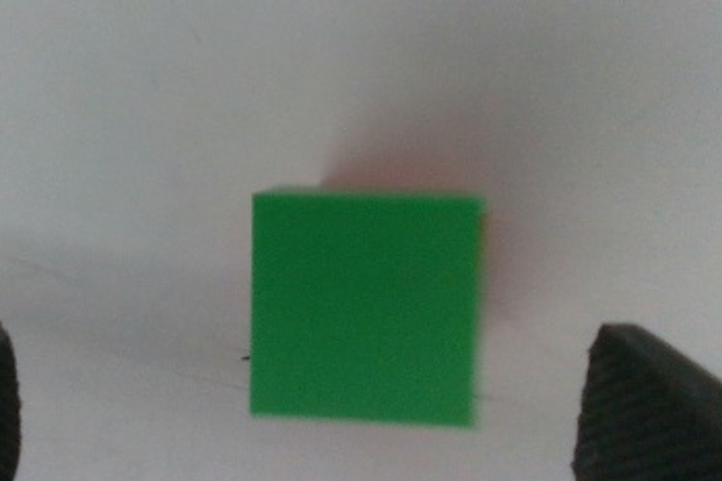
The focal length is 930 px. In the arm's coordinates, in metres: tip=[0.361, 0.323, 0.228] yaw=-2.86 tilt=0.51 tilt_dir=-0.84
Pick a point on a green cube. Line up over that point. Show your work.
Green cube: at (366, 304)
Where the gripper would land: (379, 319)
Gap right in the picture ≈ -0.002 m
Gap up in the picture ≈ 0.003 m
Picture right, in the arm's axes = (cos(yaw), sin(yaw)) = (cos(-2.86), sin(-2.86)) = (-0.961, -0.278)
Picture up, in the arm's axes = (-sin(yaw), cos(yaw)) = (0.278, -0.961)
Move = gap right · picture right + gap up · picture up = -0.002 · (-0.961, -0.278) + 0.003 · (0.278, -0.961) = (0.003, -0.002) m
New position = tip + move = (0.361, 0.323) + (0.003, -0.002) = (0.364, 0.321) m
Distance to move = √(0.003² + (-0.002)²) = 0.004 m
Already lined up (within 0.02 m)? 0.004 < 0.02, so yes
